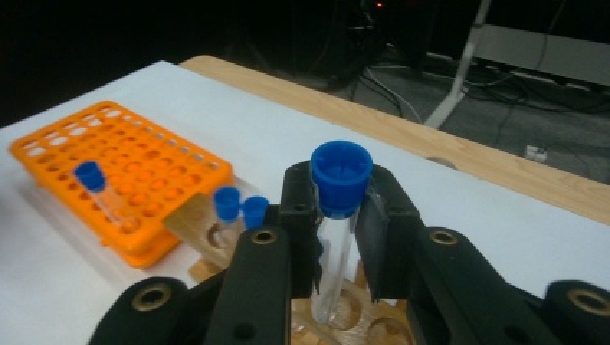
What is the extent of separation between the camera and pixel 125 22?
3.786 feet

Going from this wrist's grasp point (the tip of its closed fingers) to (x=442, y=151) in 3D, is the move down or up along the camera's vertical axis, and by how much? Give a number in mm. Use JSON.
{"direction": "up", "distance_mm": 35}

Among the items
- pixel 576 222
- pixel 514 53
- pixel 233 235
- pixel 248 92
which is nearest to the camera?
pixel 233 235

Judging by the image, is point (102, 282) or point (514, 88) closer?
point (102, 282)

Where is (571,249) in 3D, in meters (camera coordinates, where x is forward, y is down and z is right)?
(0.291, 0.073, 0.251)

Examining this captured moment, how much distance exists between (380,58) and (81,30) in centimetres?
164.5

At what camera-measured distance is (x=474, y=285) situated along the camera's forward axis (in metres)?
0.052

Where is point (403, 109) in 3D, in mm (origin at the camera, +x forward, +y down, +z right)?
(1622, -322, 515)

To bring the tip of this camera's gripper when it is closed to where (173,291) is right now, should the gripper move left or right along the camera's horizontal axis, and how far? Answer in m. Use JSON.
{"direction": "left", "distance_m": 0.032}

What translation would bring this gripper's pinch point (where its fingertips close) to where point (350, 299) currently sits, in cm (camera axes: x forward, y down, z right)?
(6.2, 6.5, 1.7)

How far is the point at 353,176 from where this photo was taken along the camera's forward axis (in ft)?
0.255

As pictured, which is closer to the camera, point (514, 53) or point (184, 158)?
point (184, 158)

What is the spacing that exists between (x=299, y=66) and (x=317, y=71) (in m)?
0.094

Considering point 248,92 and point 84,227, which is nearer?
point 84,227

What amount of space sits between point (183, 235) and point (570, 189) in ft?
1.424

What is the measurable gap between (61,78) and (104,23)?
246 millimetres

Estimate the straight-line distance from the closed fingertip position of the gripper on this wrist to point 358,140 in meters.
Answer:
0.318

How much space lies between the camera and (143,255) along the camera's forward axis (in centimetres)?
26.8

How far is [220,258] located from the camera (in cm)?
19.7

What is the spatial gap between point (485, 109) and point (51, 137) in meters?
1.743

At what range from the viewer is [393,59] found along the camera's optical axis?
205.0 centimetres

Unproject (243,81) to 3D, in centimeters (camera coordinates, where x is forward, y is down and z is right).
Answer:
(59.3, -17.2, -11.5)

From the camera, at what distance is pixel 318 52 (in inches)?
61.55

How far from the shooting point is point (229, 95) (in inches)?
20.24

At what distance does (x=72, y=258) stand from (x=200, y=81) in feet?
1.173

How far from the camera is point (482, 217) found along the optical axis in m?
0.320

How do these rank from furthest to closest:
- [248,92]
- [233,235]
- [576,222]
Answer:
[248,92] > [576,222] > [233,235]
